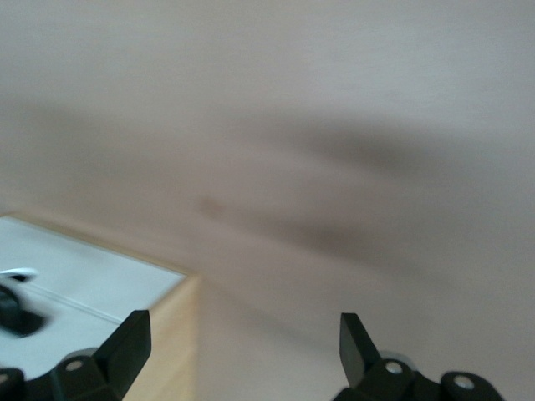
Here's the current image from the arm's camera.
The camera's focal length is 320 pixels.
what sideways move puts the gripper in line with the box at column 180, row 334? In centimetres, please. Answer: left by 9.9
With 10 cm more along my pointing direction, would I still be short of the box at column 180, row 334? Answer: Yes
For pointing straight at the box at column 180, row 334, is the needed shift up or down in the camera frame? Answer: down
